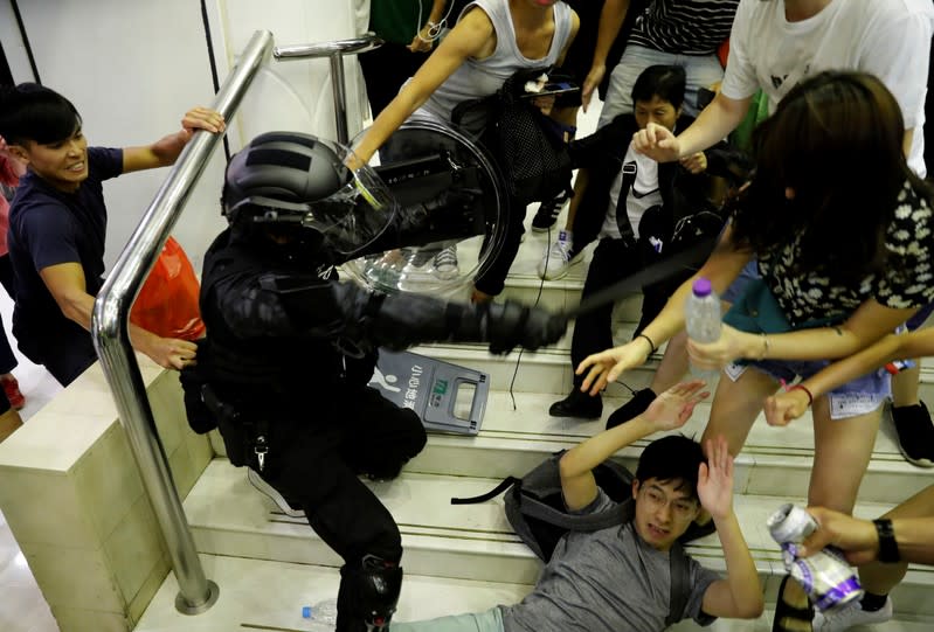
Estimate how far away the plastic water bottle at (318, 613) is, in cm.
185.1
